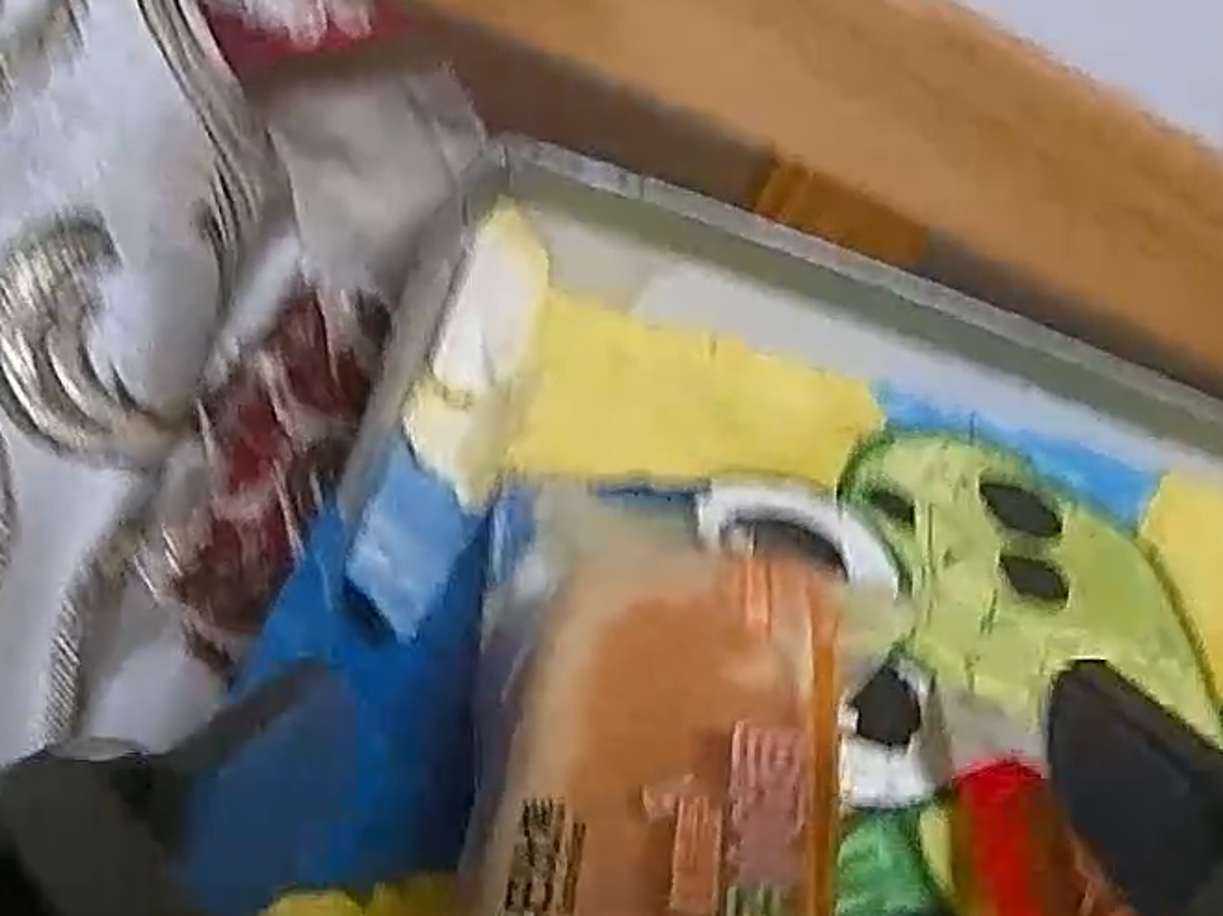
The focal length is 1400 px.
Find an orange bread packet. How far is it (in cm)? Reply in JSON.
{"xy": [658, 833], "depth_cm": 17.5}
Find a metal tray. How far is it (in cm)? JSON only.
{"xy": [973, 314], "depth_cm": 36.7}
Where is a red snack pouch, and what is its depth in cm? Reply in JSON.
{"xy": [1008, 900], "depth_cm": 23.7}
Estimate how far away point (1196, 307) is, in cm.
38.7
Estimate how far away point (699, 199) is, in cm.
35.0
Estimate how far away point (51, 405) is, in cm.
19.0
